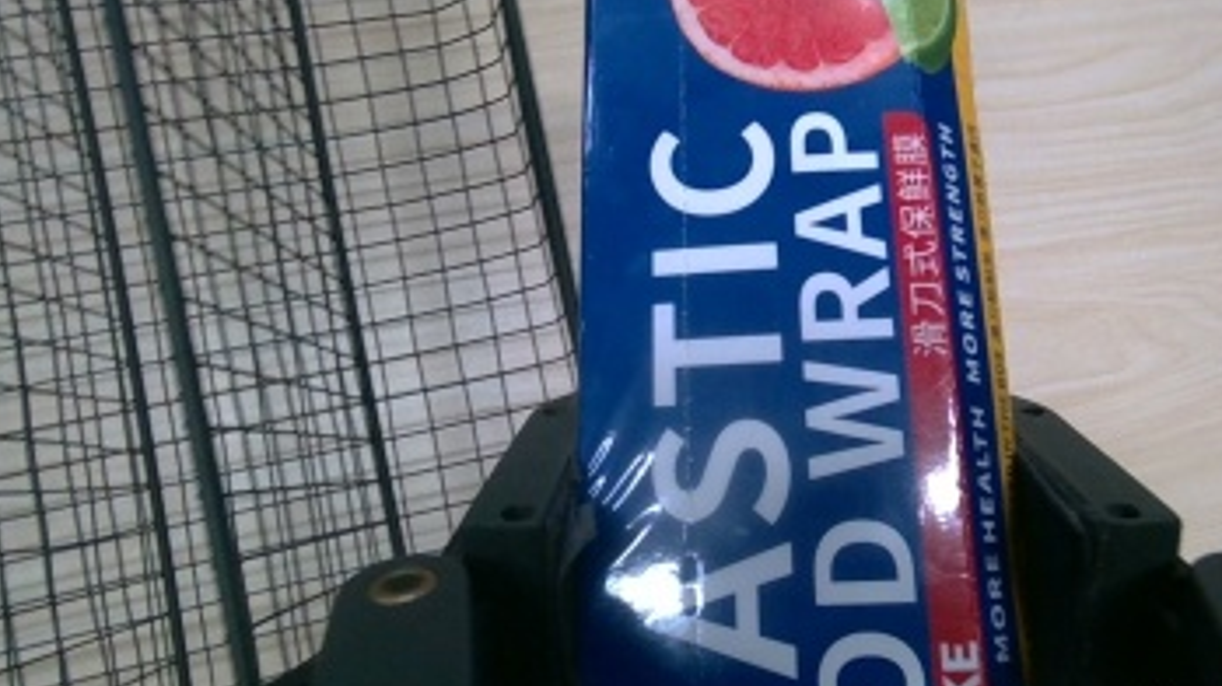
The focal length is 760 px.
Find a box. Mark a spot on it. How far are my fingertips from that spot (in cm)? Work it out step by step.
Where the fingertips would meet: at (783, 442), depth ≈ 11.2 cm
Box: at (796, 414), depth ≈ 8.5 cm
Forward = object depth − fingertip depth = 8.5 − 11.2 = -2.7 cm
Right of the fingertips ≈ -0.1 cm
Down from the fingertips ≈ -0.5 cm
Distance = √(forward² + right² + down²) = √((-2.7)² + (-0.1)² + (-0.5)²) = 2.7 cm
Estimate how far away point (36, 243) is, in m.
0.260
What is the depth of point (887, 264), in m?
0.089
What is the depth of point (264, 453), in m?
0.266
